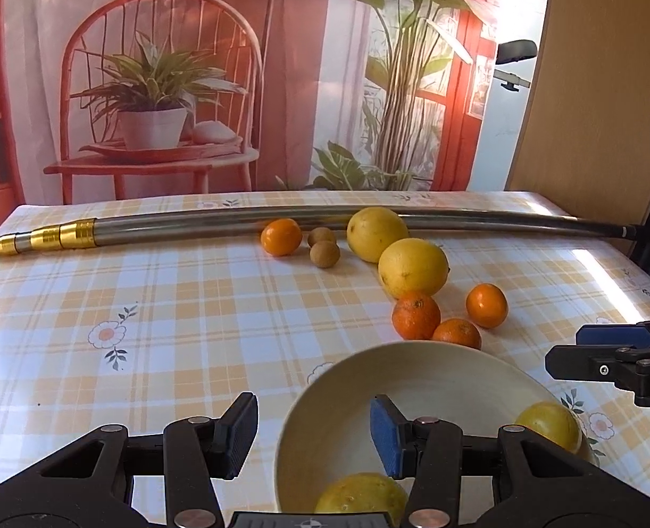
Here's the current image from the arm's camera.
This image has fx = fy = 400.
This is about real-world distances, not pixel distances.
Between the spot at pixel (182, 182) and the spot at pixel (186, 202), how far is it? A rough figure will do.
34 cm
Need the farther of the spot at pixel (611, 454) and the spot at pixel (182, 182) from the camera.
the spot at pixel (182, 182)
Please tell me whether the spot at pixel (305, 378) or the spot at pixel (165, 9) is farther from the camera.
the spot at pixel (165, 9)
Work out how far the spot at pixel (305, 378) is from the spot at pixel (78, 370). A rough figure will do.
16 cm
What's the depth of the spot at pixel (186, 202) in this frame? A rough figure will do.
48 cm
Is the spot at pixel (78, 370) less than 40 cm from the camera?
yep
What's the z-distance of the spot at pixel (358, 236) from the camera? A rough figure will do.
37 cm
